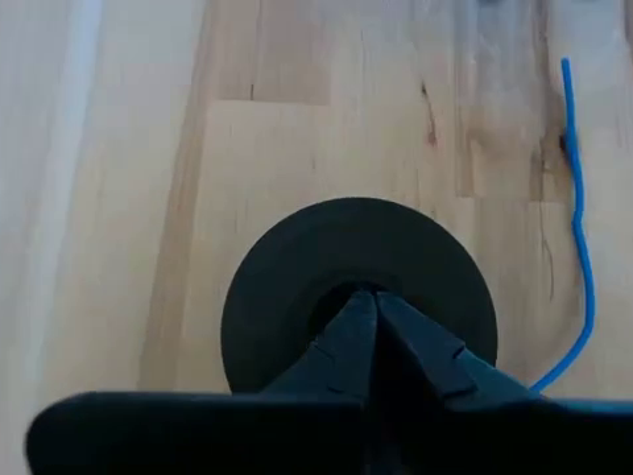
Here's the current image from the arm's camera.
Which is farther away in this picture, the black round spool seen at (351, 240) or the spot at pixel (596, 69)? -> The spot at pixel (596, 69)
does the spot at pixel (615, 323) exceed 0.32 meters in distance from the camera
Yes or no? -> No
